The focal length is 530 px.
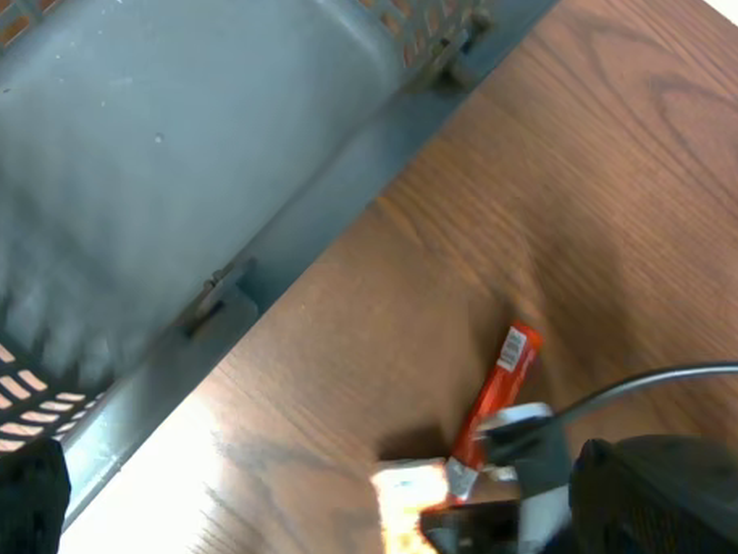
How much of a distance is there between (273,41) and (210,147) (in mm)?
104

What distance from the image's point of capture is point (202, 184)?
15.97 inches

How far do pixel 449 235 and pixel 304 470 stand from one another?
225mm

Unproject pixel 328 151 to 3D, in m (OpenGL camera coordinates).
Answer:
(-0.034, 0.102, -0.426)

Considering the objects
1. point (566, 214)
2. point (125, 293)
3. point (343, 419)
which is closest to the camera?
point (125, 293)

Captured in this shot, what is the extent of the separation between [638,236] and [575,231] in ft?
0.193

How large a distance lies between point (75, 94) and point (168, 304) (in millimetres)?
182

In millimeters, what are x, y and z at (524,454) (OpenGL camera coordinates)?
(89, -103, -313)

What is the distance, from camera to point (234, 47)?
0.420 metres

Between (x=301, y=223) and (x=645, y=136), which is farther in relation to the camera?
(x=645, y=136)

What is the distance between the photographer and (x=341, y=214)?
15.4 cm

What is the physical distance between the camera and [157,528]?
1.258 ft

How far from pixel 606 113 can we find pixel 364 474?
376 mm

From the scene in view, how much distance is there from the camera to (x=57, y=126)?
0.388 m

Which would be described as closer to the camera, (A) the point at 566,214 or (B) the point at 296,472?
(B) the point at 296,472

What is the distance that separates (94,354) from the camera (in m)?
0.380

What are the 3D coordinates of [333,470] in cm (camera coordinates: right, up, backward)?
(-2.9, -15.3, -41.2)

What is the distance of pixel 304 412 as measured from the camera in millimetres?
412

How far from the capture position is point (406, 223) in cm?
44.2

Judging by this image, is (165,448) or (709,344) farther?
(709,344)

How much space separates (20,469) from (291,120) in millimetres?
382

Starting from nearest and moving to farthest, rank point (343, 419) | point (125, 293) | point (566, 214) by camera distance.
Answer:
point (125, 293), point (343, 419), point (566, 214)

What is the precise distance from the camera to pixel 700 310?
486mm
